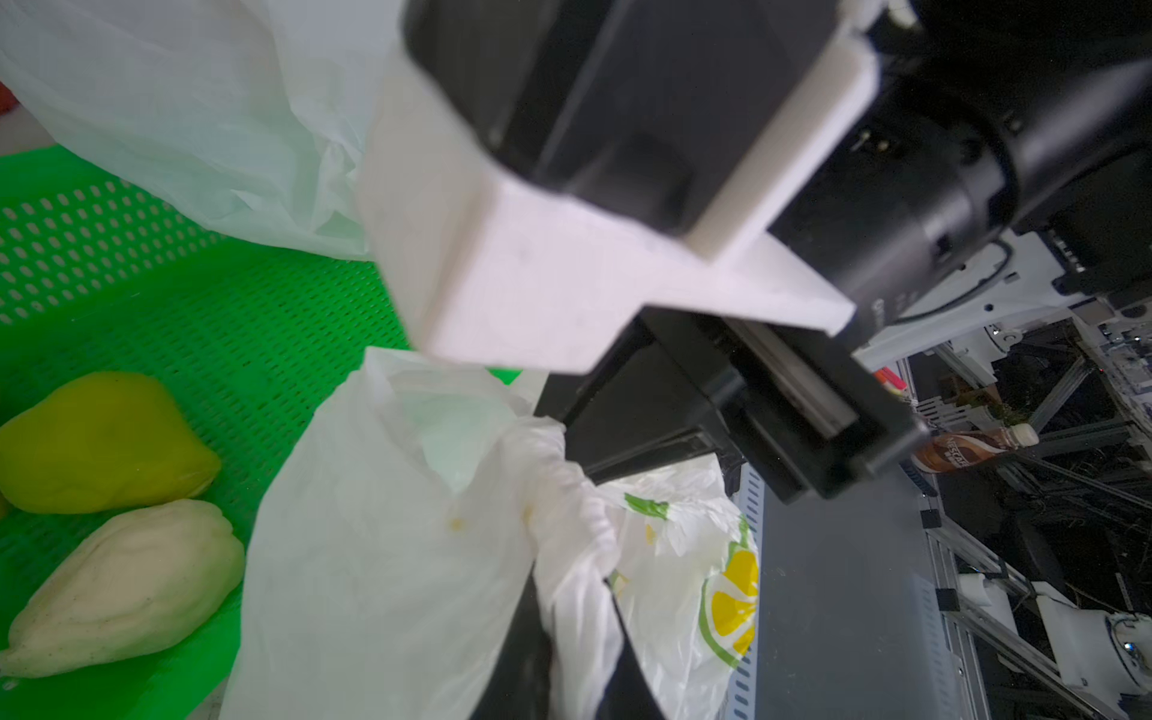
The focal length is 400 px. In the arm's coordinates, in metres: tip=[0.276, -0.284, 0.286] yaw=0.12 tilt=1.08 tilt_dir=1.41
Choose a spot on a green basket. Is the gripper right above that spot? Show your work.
Green basket: pixel (249, 326)
Spot straight below the gripper: (402, 600)
Error right in the picture: about -0.151 m
Error up in the picture: about 0.174 m
Picture right, in the arm's axes = (cos(yaw), sin(yaw)) = (cos(0.12), sin(0.12)) = (0.993, 0.120)
Picture up, in the arm's axes = (-sin(yaw), cos(yaw)) = (-0.120, 0.993)
Move = error right * picture right + error up * picture up = -0.151 * (0.993, 0.120) + 0.174 * (-0.120, 0.993) = (-0.171, 0.155) m
Goal = tip + move = (0.276, -0.284) + (-0.171, 0.155) = (0.105, -0.129) m
Distance to move = sqrt((-0.171)^2 + 0.155^2) = 0.231 m
Lined up (within 0.02 m)? 0.231 >= 0.02, so no
